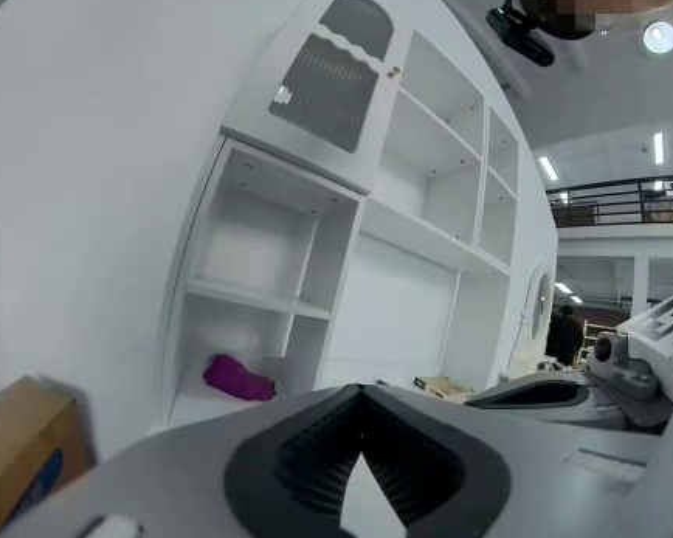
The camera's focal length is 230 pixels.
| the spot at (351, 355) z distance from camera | 0.74 m |
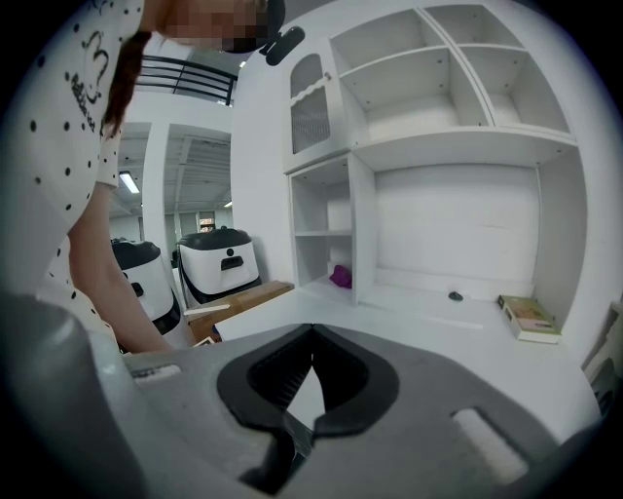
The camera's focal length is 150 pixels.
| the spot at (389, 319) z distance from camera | 0.38 m |
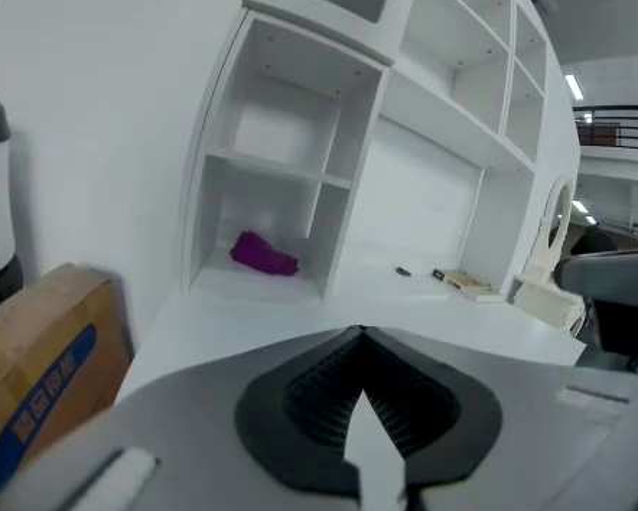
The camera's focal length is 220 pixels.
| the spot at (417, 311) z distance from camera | 0.49 m |
